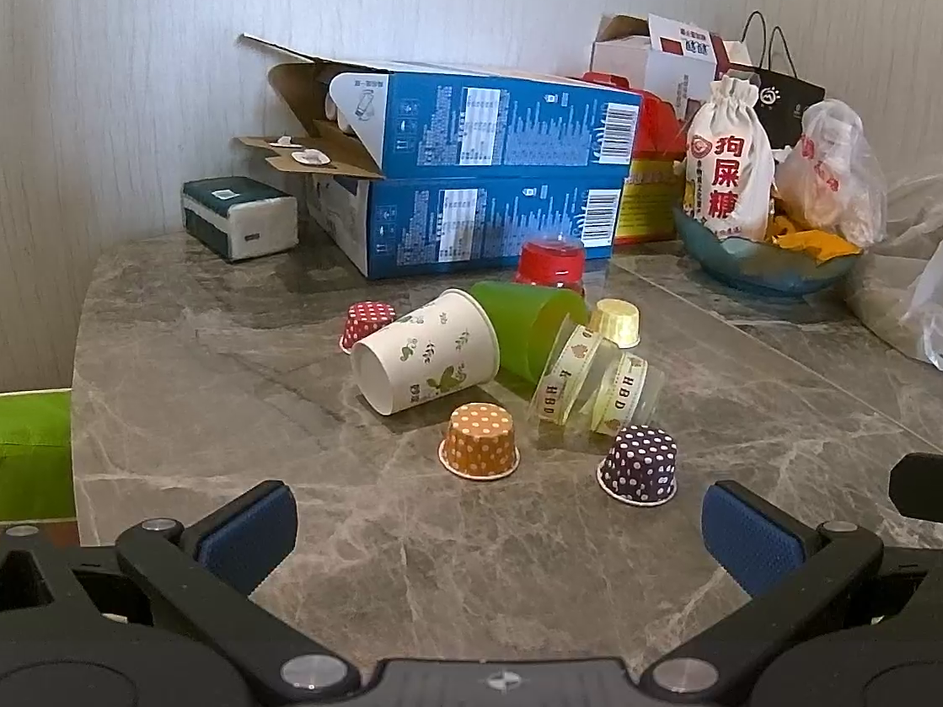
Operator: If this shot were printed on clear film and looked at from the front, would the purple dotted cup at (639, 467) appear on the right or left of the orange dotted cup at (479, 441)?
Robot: Right.
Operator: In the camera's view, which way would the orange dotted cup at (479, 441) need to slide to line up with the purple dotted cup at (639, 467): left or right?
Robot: Right.
